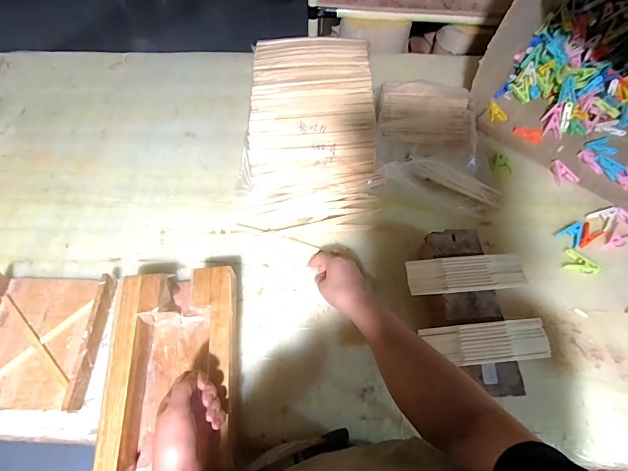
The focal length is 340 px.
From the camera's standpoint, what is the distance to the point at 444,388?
0.353 metres

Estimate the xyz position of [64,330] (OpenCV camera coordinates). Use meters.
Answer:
(-0.402, 0.153, 0.520)

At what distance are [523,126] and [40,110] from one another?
3.532 feet

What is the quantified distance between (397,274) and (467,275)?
0.365 feet

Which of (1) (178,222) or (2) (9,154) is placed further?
(2) (9,154)

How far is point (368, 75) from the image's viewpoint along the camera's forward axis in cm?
71.0

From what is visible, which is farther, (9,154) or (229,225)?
(9,154)

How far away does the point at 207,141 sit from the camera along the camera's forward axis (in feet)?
2.355

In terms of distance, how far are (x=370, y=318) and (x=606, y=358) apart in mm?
389

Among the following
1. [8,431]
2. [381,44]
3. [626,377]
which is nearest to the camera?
[8,431]

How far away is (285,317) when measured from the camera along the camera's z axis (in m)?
0.547

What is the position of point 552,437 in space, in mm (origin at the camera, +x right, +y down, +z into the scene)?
(329, 279, 470)

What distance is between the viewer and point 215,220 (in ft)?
2.047

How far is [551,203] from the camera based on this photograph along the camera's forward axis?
2.191ft

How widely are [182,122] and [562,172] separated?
2.628 feet

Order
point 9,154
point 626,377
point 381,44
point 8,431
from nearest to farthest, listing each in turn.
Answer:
point 8,431 < point 626,377 < point 9,154 < point 381,44

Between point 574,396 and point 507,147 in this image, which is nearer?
point 574,396

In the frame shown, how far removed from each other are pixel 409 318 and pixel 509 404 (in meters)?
0.176

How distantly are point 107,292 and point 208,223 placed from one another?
0.202 metres

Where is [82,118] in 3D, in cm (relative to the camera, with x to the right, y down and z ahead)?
(-52.3, -26.3, 74.1)

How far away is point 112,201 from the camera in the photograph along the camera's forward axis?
64.0 cm

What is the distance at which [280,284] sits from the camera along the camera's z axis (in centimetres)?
57.0

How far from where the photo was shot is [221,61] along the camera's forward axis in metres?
0.843
